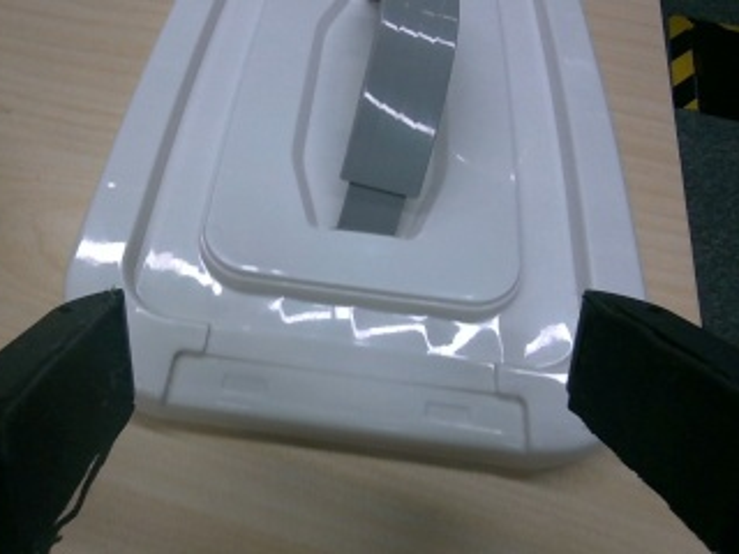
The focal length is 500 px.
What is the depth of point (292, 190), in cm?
16.1
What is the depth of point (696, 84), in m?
1.10
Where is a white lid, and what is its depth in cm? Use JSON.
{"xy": [338, 301], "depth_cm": 14.7}
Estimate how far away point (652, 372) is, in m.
0.07
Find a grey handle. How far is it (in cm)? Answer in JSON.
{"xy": [402, 93], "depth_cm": 14.5}
